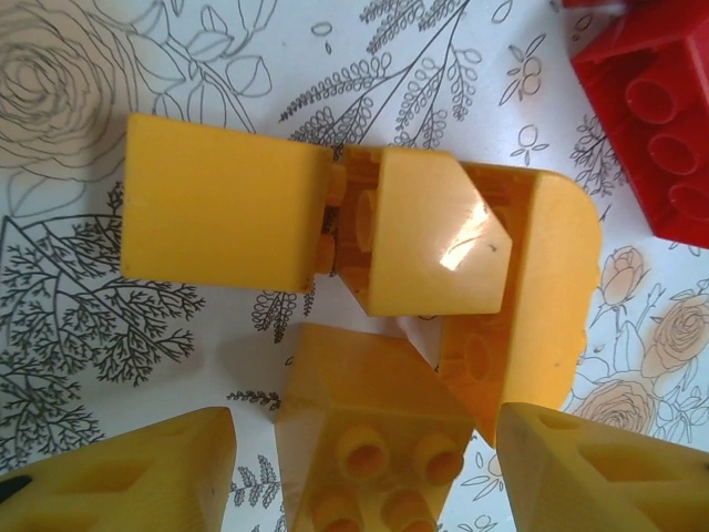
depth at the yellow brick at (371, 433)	0.079 m
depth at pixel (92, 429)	0.106 m
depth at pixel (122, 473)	0.072 m
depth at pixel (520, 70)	0.108 m
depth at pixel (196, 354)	0.108 m
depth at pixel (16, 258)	0.092 m
